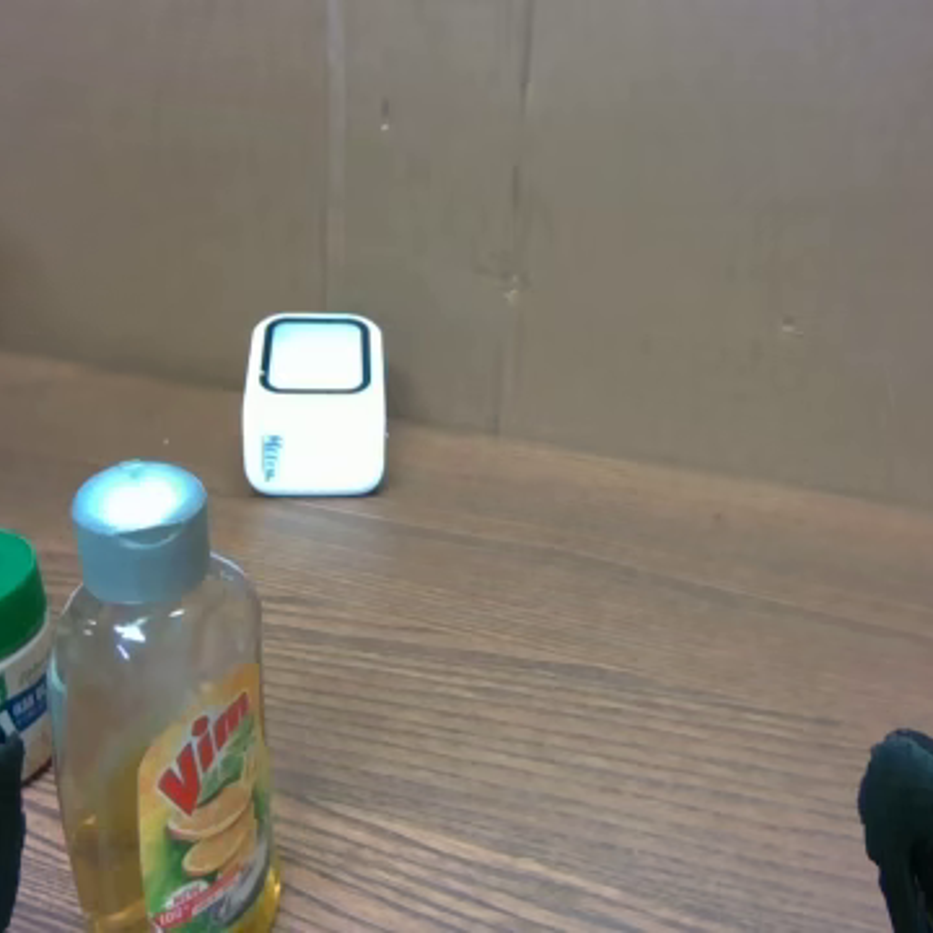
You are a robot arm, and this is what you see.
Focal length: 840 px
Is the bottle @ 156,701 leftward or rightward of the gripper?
Left.
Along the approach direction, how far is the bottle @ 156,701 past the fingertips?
10 cm.
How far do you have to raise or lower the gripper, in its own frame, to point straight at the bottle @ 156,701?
Down: 7 cm.
